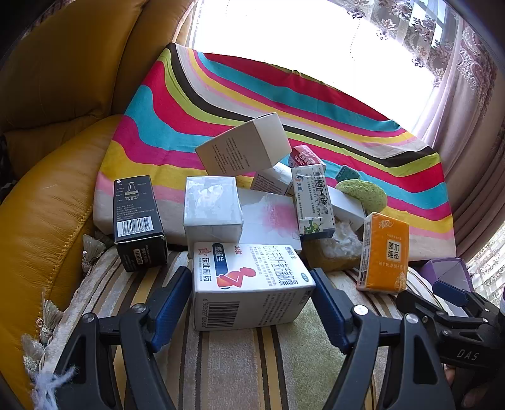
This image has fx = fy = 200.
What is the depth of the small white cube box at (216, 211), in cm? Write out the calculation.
Real size ≈ 3.3 cm
Endpoints: (183, 217), (241, 208)
Size in the image = √((241 - 183)² + (217 - 208)²) = 59 px
Distance = focal length × real size / size in the image = 200 × 3.3 / 59 = 11.2 cm
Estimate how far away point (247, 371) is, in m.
0.08
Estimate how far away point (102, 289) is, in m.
0.11
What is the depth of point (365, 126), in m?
0.60
